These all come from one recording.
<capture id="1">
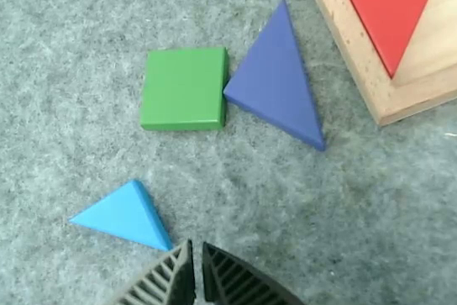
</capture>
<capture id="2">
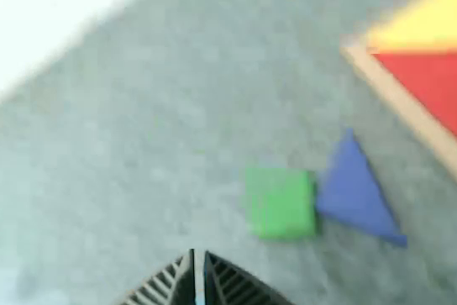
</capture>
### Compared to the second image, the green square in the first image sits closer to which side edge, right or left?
Left

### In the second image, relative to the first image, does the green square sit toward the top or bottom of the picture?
Bottom

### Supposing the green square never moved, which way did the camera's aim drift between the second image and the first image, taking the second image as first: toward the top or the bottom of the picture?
The bottom

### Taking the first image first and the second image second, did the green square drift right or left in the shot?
Right

